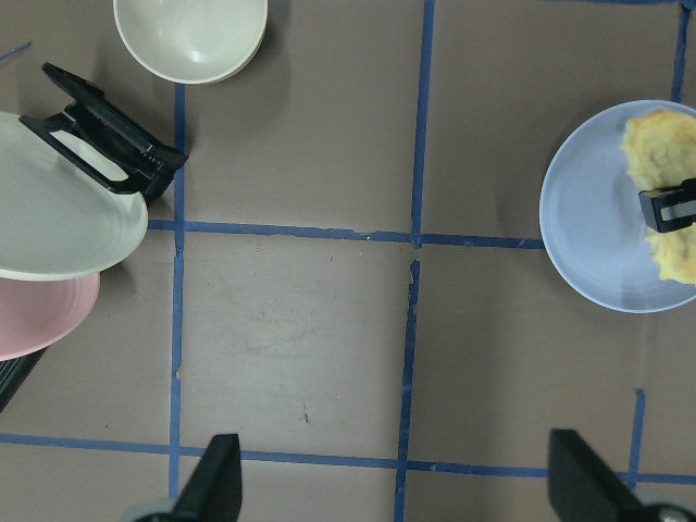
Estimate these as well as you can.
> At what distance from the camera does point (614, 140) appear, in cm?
about 48.9 cm
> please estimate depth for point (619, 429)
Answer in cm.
about 52.2 cm
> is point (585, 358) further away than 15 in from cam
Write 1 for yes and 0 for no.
1
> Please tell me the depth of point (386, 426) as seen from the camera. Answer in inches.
about 20.8 in
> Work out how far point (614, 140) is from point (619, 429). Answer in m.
about 0.293 m
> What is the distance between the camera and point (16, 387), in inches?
about 20.9 in
